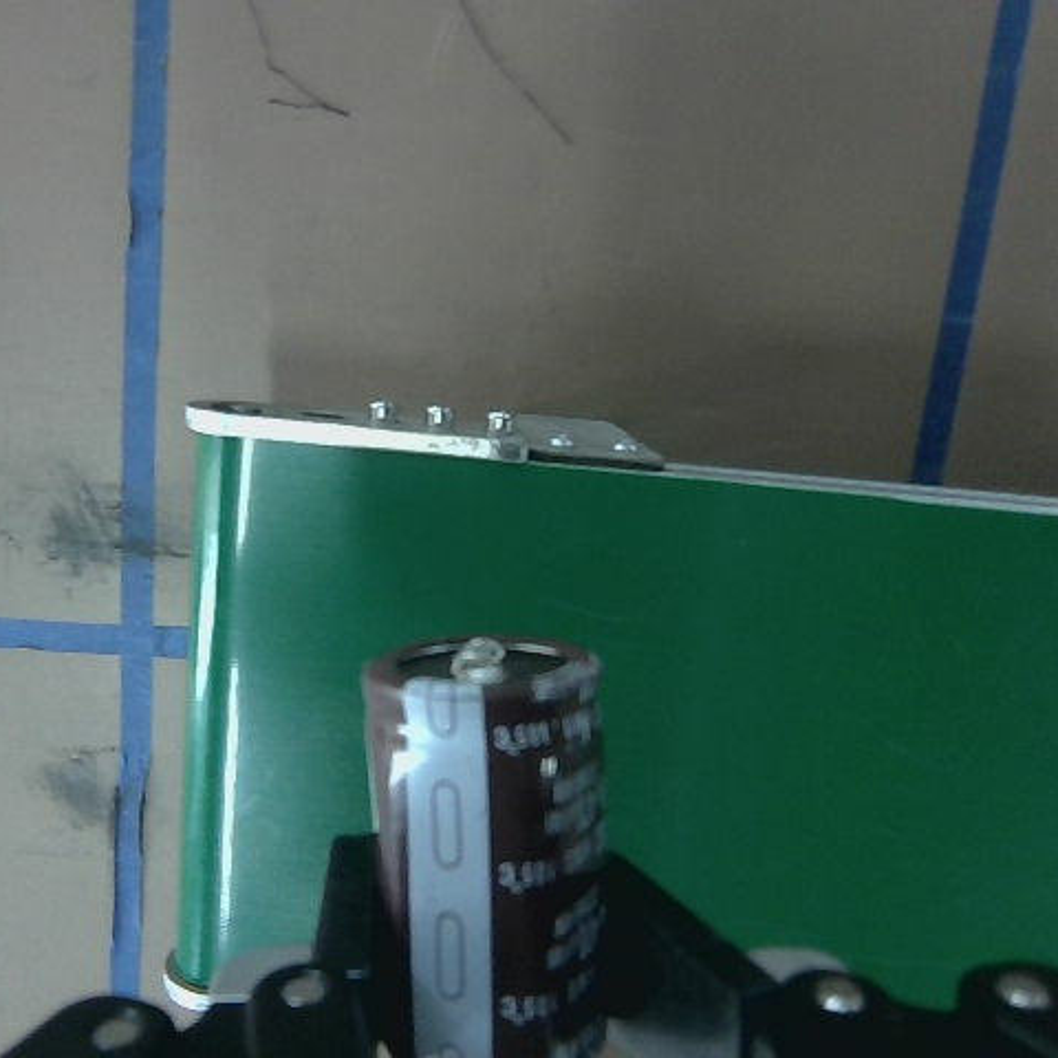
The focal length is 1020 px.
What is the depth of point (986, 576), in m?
0.252
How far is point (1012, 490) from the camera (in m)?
0.317
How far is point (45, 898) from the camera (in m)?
0.348
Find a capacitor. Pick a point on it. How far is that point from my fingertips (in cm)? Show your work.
Where the fingertips would meet: at (481, 898), depth ~ 16.0 cm
Capacitor: at (481, 721), depth ~ 11.7 cm
Forward = object depth - fingertip depth = 11.7 - 16.0 = -4.3 cm
Right of the fingertips ~ -0.3 cm
Down from the fingertips ~ -3.6 cm
Total distance = sqrt(forward**2 + right**2 + down**2) = sqrt((-4.3)**2 + (-0.3)**2 + (-3.6)**2) = 5.6 cm
